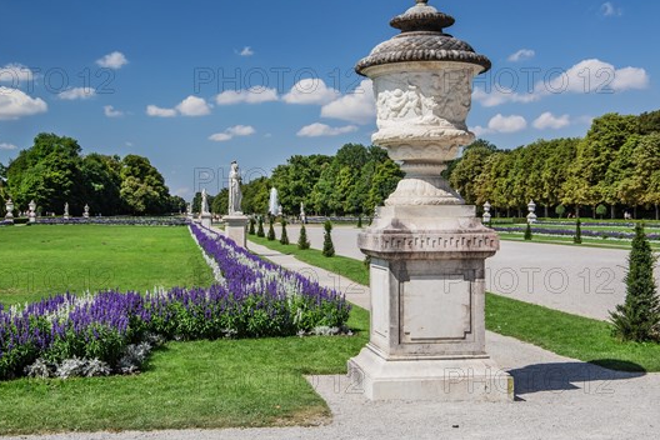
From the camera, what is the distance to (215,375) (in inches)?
278

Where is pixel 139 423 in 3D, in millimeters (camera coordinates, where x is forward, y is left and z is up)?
(5355, 1461, -1557)

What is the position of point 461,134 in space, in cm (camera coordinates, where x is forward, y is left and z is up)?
(623, -117, 76)

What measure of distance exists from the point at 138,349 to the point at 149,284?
27.5 ft

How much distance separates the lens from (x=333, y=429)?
528cm

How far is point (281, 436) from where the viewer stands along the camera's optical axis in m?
5.08

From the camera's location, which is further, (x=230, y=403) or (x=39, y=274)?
(x=39, y=274)

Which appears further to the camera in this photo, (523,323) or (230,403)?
(523,323)

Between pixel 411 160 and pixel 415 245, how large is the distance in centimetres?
80

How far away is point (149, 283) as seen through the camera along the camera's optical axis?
16.2 metres

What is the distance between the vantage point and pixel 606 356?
28.5 ft

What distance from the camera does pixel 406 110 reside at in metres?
6.26

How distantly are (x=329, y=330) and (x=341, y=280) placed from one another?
9094 millimetres

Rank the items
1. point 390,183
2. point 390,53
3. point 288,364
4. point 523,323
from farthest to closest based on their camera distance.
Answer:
point 390,183 → point 523,323 → point 288,364 → point 390,53

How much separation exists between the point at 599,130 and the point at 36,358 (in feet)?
227

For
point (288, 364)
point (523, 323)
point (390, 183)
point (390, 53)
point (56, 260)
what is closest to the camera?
point (390, 53)

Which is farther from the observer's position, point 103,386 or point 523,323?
point 523,323

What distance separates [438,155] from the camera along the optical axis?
633 cm

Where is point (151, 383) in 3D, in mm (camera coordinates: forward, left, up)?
(6698, 1708, -1564)

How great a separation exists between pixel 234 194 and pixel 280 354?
74.3 feet

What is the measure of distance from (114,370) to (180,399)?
144cm

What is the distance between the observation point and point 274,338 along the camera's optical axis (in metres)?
9.37

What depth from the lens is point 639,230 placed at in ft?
30.9
